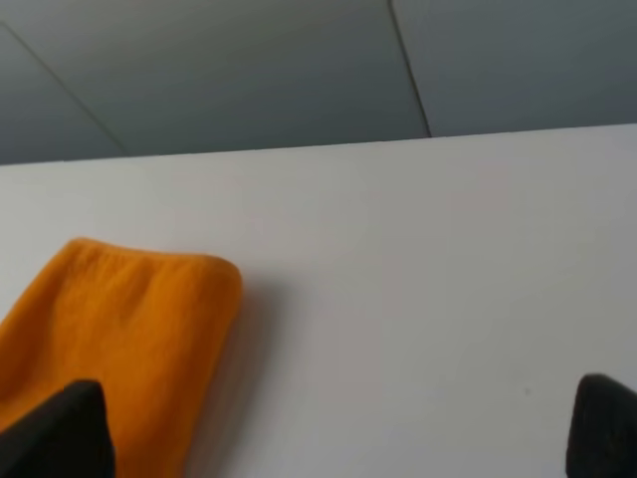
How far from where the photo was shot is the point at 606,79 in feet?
1.592

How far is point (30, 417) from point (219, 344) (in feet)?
1.050

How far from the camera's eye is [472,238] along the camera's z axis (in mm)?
427

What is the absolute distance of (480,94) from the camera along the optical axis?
0.537 meters

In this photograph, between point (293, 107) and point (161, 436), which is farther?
point (293, 107)

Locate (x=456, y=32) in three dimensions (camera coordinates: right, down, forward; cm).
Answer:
(11.0, -16.8, 49.5)

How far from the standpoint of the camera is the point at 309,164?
516mm

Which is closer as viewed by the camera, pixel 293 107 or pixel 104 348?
pixel 104 348

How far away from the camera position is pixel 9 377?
1.442 ft

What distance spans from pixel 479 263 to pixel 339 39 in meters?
0.251

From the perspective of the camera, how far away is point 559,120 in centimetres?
53.6

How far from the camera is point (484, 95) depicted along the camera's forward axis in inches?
21.13

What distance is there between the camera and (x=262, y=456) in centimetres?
39.0

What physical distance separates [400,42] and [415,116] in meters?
0.087

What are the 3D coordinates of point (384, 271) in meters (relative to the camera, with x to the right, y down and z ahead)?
(0.046, 0.022, 0.433)

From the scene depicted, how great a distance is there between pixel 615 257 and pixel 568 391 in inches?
3.74

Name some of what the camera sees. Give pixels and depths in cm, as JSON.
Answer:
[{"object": "bare table", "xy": [428, 299], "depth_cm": 41.0}, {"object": "towel", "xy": [109, 339], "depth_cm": 42.8}]

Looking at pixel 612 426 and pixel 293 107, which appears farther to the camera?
pixel 293 107
